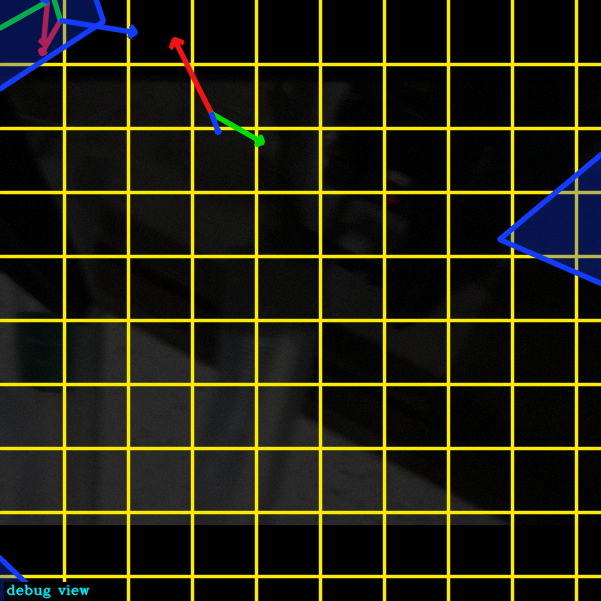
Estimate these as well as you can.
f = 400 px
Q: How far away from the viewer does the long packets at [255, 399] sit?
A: 14.4 cm
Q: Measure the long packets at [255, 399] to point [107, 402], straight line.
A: 6.1 cm
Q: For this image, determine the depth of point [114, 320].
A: 15.4 cm
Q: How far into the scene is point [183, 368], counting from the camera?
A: 15.5 cm
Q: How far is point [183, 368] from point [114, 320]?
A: 3.3 cm
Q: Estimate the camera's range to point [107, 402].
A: 15.4 cm
